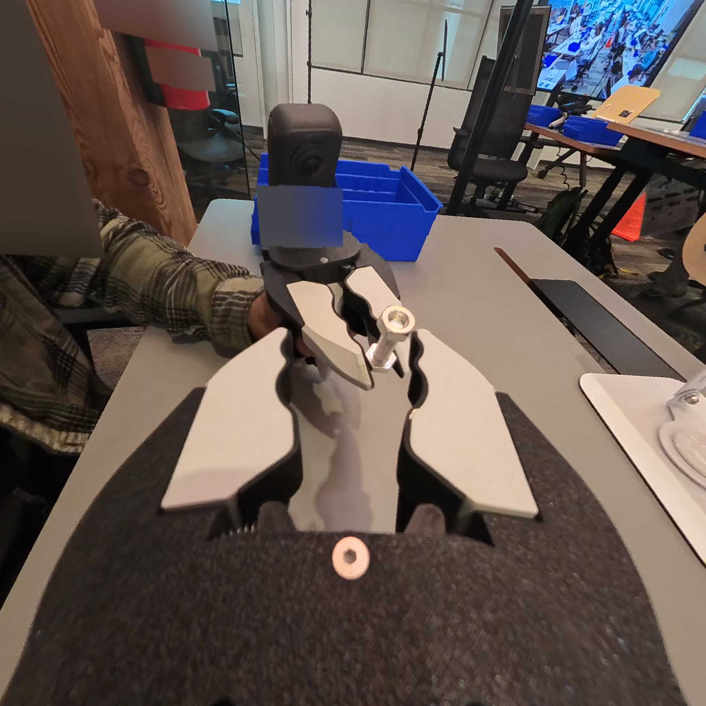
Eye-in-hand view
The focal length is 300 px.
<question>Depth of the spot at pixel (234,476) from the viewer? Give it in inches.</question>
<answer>2.6 in</answer>
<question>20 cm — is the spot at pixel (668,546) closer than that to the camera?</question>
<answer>no</answer>
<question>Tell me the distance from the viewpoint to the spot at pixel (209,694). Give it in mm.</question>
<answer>36 mm</answer>
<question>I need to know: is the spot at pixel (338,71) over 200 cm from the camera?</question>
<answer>yes</answer>
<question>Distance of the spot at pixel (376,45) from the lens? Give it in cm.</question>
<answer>380.9 cm</answer>
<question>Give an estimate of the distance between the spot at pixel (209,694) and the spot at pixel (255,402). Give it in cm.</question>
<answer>5.7 cm</answer>
